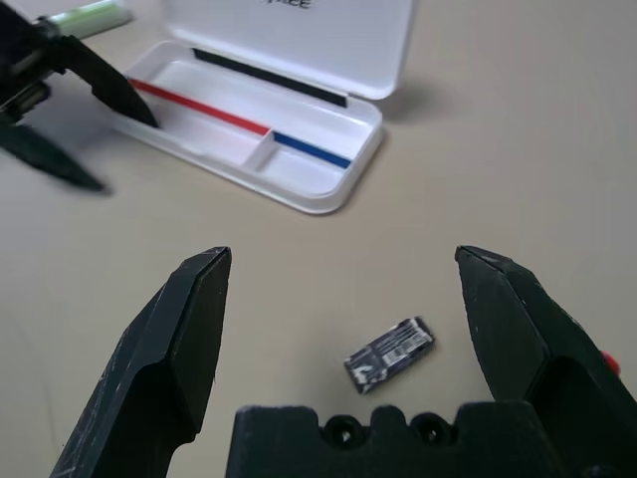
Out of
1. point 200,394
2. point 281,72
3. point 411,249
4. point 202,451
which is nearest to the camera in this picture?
point 200,394

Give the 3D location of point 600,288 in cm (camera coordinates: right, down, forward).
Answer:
(14.0, 2.4, 18.9)

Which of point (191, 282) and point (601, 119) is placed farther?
point (601, 119)

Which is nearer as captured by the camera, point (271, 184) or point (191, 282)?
point (191, 282)

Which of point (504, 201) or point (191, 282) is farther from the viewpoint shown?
point (504, 201)

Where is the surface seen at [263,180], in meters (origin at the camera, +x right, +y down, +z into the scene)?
(-0.029, -0.034, 0.228)

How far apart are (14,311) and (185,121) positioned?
0.15m

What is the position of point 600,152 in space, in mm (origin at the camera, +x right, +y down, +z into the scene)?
(172, -51, 231)

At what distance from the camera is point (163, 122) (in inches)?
10.86

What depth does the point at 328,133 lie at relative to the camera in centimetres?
25.3

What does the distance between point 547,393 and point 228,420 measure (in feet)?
0.46

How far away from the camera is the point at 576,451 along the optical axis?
0.231 feet

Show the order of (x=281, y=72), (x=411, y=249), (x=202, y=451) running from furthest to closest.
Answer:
(x=281, y=72) > (x=411, y=249) > (x=202, y=451)

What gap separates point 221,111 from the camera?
0.27 m

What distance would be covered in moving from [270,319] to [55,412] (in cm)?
11.0

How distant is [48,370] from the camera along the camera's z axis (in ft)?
0.64

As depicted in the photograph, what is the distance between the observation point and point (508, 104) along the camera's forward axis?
26.0 cm

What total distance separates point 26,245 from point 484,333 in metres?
0.26

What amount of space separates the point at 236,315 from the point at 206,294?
0.351ft

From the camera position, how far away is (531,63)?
11.00 inches

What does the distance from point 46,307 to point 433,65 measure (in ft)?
0.98

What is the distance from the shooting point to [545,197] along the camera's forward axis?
0.717 ft

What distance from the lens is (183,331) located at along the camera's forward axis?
81mm
